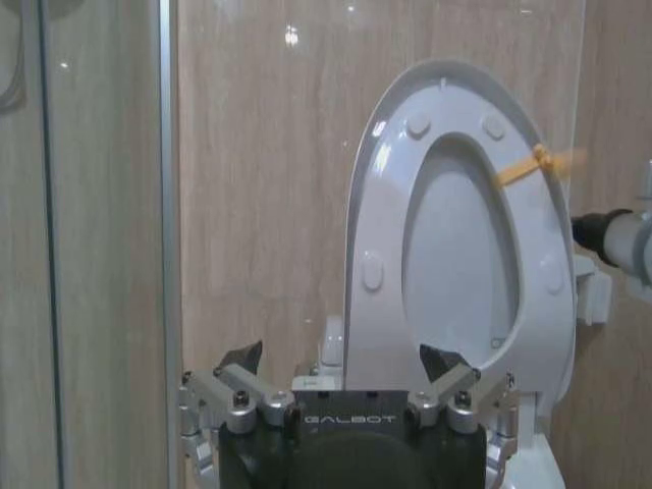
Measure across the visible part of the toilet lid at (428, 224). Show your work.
Real size ~ 35.6 cm
Opposite edges: (347, 224), (568, 224)
Size in the image = 568 - 347 = 221 px
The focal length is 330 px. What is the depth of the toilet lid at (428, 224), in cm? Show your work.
Distance = focal length * real size / size in the image = 330 * 35.6 / 221 = 53.2 cm
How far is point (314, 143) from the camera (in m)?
0.83
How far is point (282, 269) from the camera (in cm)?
85.3
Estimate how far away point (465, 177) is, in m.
0.58
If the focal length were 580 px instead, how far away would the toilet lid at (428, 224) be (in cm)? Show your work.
Distance = focal length * real size / size in the image = 580 * 35.6 / 221 = 93.4 cm
